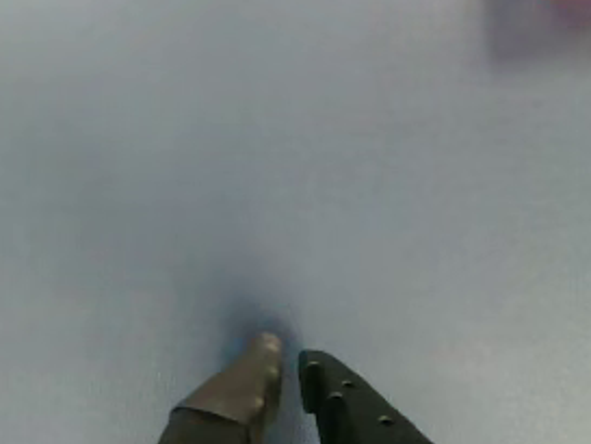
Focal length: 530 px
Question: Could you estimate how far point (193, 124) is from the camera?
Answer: 0.133 metres, roughly.

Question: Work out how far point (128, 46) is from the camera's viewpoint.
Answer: That's 0.132 metres.

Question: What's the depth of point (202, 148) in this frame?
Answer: I'd say 0.133 metres.

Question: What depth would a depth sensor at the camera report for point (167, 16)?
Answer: Depth: 0.133 metres.

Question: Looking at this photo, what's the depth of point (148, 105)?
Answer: Looks like 0.132 metres.

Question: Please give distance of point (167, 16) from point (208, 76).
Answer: ~0.020 metres

